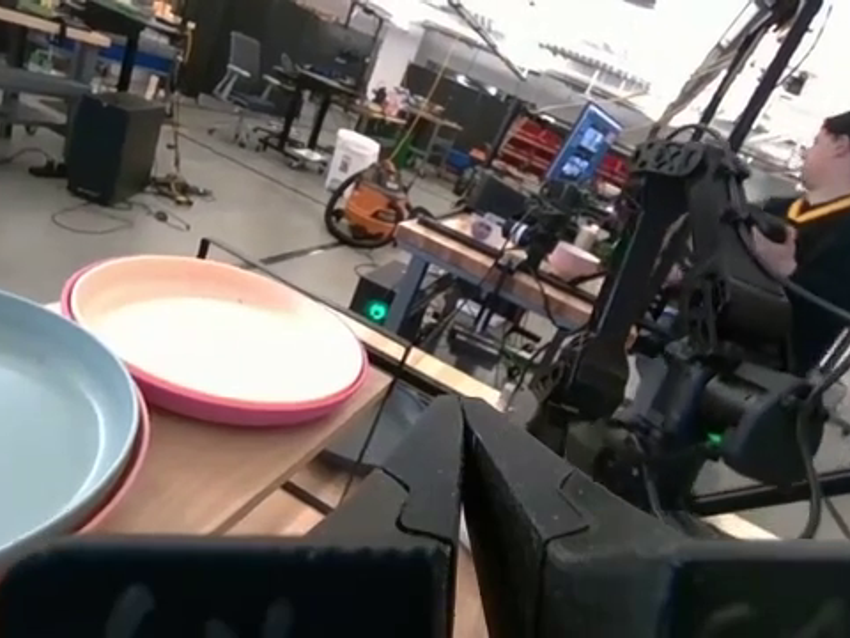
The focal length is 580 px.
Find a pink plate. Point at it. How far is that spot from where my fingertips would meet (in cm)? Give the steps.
Where the fingertips would meet: at (465, 424), depth ~ 11.0 cm
Pink plate: at (241, 355), depth ~ 38.7 cm
Ahead = object depth - fingertip depth = 38.7 - 11.0 = 27.7 cm
Right of the fingertips ~ -12.5 cm
Down from the fingertips ~ 0.2 cm
Straight-line distance = sqrt(ahead**2 + right**2 + down**2) = sqrt(27.7**2 + (-12.5)**2 + 0.2**2) = 30.4 cm
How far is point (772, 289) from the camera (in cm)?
47.7
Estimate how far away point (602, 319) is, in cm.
65.9
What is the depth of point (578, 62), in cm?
468.6
